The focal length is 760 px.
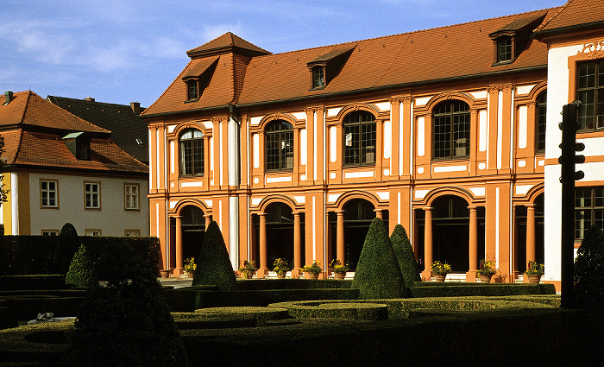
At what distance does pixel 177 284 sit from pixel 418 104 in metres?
13.0

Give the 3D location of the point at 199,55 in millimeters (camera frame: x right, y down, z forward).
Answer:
(-5458, -6817, 40688)

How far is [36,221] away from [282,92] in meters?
15.3

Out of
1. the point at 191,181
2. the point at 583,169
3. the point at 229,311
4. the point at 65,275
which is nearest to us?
the point at 229,311

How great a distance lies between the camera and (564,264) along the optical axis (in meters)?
11.7

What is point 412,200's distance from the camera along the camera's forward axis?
106ft

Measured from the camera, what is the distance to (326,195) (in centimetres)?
3459

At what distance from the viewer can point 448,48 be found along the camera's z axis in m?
33.2

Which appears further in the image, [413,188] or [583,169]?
[413,188]

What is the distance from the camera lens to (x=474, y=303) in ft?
53.0

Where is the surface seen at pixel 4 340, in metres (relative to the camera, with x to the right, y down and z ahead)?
(-4.02, 2.12, 10.30)

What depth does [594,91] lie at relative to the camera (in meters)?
22.5

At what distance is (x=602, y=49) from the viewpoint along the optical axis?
74.0 ft

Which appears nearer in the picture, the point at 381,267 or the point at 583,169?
the point at 381,267

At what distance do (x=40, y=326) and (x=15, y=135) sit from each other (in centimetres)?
3175

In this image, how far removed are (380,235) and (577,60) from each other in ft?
30.3

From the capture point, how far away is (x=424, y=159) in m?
32.0

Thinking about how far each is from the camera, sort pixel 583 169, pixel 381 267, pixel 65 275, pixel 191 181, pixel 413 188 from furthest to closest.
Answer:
pixel 191 181 > pixel 413 188 > pixel 65 275 > pixel 583 169 > pixel 381 267

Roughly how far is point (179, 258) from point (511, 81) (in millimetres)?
18422

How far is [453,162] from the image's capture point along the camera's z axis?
3142 centimetres

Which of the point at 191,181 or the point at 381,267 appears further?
the point at 191,181

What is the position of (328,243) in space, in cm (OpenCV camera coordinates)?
(119, 274, 3456)

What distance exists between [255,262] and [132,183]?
12472 millimetres
